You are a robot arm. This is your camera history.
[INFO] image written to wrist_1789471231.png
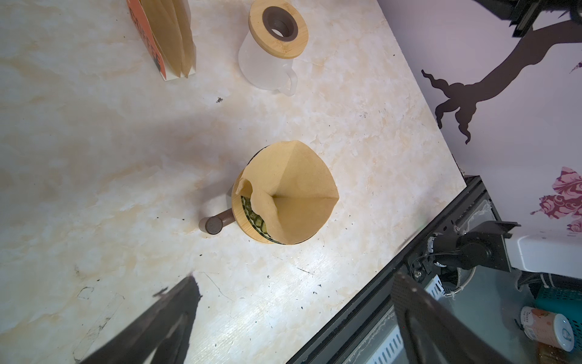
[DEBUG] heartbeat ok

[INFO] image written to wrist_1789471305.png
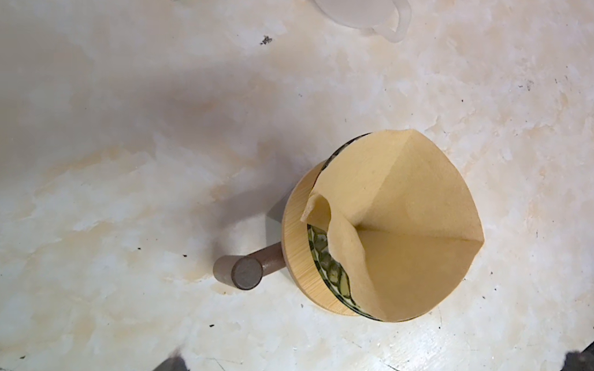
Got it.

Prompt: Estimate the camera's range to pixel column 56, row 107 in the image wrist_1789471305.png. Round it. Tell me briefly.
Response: Approximately 34cm.

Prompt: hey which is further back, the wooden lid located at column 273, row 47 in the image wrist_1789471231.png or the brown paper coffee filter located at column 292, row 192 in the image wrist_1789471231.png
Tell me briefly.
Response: My answer is the wooden lid.

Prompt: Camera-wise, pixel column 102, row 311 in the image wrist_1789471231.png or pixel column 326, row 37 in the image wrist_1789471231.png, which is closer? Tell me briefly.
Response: Pixel column 102, row 311 in the image wrist_1789471231.png is in front.

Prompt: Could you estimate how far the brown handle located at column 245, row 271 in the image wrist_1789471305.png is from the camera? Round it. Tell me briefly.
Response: 25cm or so.

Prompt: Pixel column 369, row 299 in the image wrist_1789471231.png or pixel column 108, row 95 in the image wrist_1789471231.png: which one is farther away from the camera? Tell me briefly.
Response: Pixel column 369, row 299 in the image wrist_1789471231.png.

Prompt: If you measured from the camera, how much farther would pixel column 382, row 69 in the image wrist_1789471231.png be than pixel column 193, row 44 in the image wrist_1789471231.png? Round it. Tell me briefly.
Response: By about 23cm.

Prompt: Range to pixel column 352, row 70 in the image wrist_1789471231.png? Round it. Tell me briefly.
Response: The camera is 51cm from pixel column 352, row 70 in the image wrist_1789471231.png.

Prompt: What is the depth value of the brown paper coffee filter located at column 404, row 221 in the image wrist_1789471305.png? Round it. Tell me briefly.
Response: Approximately 24cm.

